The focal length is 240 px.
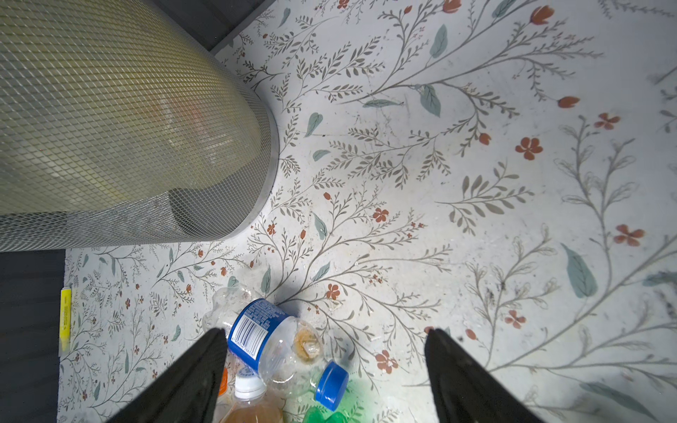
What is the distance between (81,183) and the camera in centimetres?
16.0

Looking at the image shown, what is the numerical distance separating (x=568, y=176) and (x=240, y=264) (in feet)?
1.107

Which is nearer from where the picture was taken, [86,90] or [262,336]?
[86,90]

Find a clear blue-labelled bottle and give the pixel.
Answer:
[263, 337]

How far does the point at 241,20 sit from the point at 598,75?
0.465 metres

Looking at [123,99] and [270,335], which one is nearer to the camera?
[123,99]

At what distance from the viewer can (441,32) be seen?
0.759 ft

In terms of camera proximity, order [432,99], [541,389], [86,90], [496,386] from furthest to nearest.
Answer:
[432,99] → [541,389] → [86,90] → [496,386]

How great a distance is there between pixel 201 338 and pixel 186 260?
1.084 ft

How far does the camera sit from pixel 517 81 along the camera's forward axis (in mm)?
198

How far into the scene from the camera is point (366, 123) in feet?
0.841

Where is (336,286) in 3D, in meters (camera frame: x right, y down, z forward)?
(0.009, 0.077, 0.248)

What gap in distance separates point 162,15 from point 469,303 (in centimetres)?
34.0

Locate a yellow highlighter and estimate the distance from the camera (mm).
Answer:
[65, 315], 514 mm

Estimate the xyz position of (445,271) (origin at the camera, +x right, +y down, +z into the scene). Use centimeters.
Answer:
(10.1, 5.1, 20.4)

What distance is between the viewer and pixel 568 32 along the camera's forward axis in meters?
0.186

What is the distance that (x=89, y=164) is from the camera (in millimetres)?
157

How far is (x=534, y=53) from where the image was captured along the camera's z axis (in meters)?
0.195

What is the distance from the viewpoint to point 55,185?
5.93 inches
